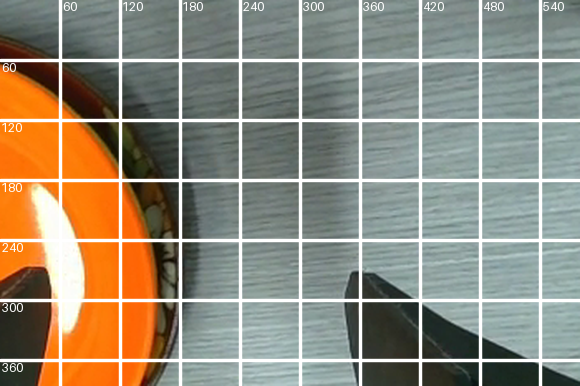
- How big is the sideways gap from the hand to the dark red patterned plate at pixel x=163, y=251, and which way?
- Left: 0.4 inches.
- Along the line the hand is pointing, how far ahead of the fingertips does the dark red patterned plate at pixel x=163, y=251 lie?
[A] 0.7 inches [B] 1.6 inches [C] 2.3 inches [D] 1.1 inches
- B
